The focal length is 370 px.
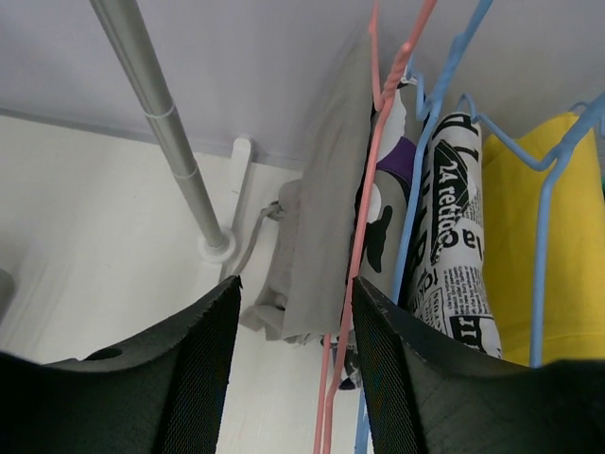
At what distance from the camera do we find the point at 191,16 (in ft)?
1.319

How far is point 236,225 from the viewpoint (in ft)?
1.879

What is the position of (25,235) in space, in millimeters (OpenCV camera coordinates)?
(-436, 9, 576)

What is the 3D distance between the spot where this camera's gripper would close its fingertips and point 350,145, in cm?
19.1

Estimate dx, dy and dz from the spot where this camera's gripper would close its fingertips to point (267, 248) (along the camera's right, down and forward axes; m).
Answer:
(-0.050, 0.007, 0.414)

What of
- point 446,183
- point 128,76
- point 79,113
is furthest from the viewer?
point 79,113

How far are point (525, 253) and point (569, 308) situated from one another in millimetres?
73

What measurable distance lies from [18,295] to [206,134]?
373 mm

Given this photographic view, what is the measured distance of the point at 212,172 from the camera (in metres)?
0.611

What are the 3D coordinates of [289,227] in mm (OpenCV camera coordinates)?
(-18, -4, 543)

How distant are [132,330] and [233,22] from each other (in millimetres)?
422

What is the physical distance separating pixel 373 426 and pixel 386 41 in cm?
37.9

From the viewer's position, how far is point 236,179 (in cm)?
58.2

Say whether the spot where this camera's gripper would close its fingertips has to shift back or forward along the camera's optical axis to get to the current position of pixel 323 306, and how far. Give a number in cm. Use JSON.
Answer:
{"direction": "forward", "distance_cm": 11.9}

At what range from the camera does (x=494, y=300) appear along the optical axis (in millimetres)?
368

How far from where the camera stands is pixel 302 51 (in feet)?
1.364

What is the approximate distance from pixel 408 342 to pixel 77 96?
2.213 feet

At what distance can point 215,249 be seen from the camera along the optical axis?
52.4cm

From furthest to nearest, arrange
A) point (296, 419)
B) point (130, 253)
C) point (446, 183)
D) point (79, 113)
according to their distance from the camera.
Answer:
point (79, 113)
point (130, 253)
point (296, 419)
point (446, 183)

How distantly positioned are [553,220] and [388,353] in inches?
11.58

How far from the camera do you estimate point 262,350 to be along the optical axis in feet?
1.673

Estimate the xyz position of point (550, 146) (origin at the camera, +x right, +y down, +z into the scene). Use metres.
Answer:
(0.228, -0.077, 0.336)

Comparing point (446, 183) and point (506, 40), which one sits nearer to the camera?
point (446, 183)

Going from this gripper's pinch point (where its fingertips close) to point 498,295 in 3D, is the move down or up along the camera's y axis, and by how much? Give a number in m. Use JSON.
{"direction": "down", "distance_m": 0.044}

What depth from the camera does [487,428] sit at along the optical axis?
0.158ft

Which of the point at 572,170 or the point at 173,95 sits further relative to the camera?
the point at 173,95

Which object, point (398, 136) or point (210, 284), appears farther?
point (210, 284)
